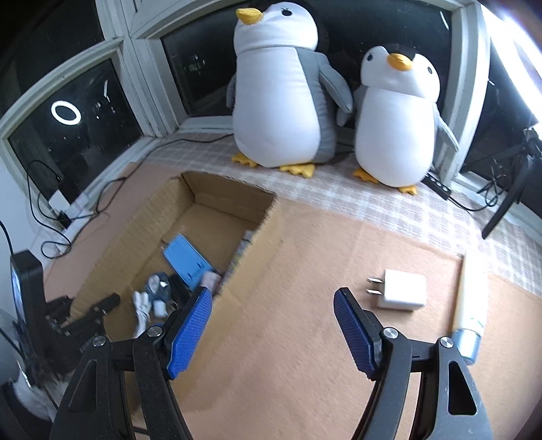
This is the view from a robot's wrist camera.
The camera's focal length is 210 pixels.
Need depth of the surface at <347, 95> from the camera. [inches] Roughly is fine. About 9 inches from the camera.
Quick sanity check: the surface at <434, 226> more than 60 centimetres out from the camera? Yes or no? No
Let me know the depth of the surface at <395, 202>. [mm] Roughly 262 millimetres from the viewpoint.
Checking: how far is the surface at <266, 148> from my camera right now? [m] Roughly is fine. Maybe 0.29 metres.
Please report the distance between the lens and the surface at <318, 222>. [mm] 257 millimetres, roughly.
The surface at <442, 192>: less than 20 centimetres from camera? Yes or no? No
